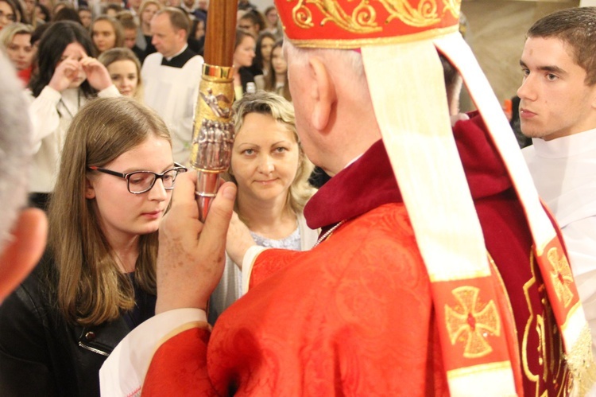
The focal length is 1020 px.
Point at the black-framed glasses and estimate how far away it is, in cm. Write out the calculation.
Pixel: (145, 178)
Endpoints: (87, 168), (187, 170)
Size in the image = sqrt((187 - 87)^2 + (170 - 168)^2) = 100 px
Actual size: about 15.0 cm
Distance from the camera = focal length * actual size / size in the image = 1020 * 15.0 / 100 = 153.0 cm
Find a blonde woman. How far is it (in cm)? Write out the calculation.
Pixel: (265, 186)
Endpoints: (212, 323), (277, 95)
Size in the image = sqrt((277 - 212)^2 + (323 - 95)^2) = 237 px
Actual size: about 44.3 cm
Distance from the camera = focal length * actual size / size in the image = 1020 * 44.3 / 237 = 190.7 cm
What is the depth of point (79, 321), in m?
1.443
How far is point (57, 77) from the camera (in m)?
2.522
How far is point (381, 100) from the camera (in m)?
1.091
